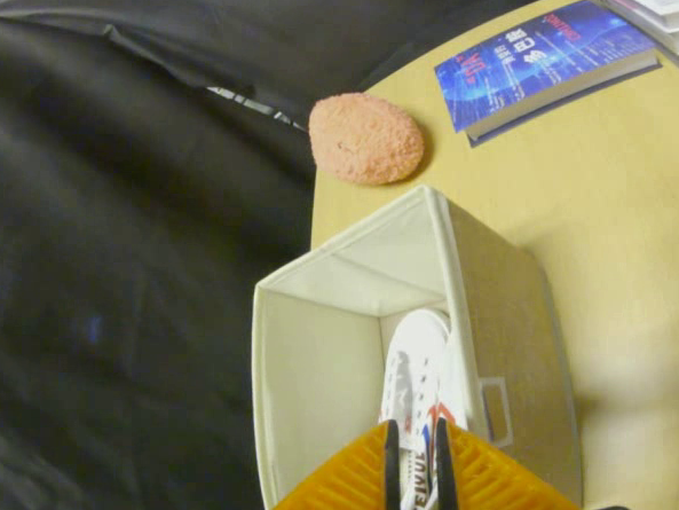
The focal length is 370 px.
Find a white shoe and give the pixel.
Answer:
[418, 369]

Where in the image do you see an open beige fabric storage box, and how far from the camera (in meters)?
(515,318), 0.205 meters

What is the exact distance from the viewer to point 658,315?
204 mm

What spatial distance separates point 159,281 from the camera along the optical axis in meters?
0.530

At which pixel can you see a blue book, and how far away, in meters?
[544, 65], 0.323 meters

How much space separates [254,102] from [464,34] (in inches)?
18.26

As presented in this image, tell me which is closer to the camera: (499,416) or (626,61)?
(499,416)

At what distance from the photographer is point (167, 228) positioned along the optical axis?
1.857 feet

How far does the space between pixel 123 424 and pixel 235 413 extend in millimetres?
184

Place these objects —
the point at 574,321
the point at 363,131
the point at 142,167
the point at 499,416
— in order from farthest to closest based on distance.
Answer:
the point at 142,167 → the point at 363,131 → the point at 574,321 → the point at 499,416

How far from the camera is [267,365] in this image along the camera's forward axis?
0.281m

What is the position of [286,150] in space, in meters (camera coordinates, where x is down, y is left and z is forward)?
(-0.254, 0.119, 0.774)

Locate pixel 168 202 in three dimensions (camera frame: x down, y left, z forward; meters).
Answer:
(-0.104, 0.290, 0.584)

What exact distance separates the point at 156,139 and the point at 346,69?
40.3cm

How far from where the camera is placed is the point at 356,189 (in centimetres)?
55.4

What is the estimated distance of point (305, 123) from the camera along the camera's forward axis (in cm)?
83.1

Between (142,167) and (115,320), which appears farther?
(142,167)

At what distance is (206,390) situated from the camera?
50.9cm

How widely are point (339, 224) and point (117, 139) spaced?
441 millimetres

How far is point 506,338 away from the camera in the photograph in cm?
18.4
